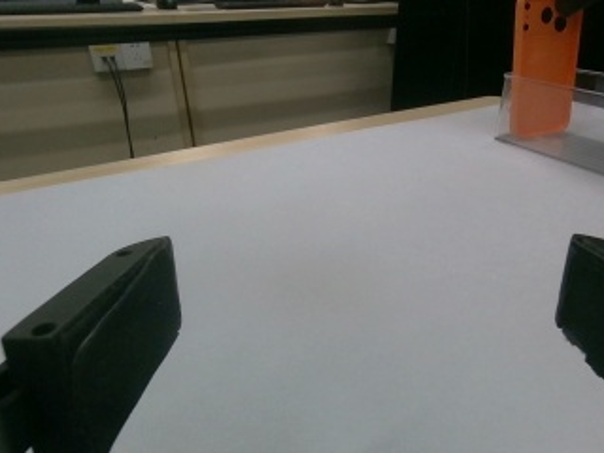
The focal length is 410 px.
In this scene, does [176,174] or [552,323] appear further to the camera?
[176,174]

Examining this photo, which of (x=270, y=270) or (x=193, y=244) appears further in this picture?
(x=193, y=244)

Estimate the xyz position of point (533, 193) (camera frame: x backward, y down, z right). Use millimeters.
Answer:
(-343, -29, 201)

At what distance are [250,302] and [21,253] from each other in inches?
6.60

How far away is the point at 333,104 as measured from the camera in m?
1.753

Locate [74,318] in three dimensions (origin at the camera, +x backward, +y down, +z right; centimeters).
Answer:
(-6.2, 1.4, -3.4)

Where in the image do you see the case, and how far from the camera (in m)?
(544, 72), 0.432 m

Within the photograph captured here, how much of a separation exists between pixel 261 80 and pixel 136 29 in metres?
0.455

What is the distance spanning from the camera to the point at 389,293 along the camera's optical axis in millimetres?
239

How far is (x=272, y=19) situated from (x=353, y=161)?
3.916 feet

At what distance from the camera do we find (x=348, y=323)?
21.9 cm

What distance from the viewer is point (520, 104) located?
427 mm

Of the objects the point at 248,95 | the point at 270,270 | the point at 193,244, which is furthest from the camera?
the point at 248,95

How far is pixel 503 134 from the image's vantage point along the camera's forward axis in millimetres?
456

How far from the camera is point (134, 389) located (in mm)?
75

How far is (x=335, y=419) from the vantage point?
17.1cm

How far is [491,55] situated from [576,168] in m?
1.061

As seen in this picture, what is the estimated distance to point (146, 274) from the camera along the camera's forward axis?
0.080 m
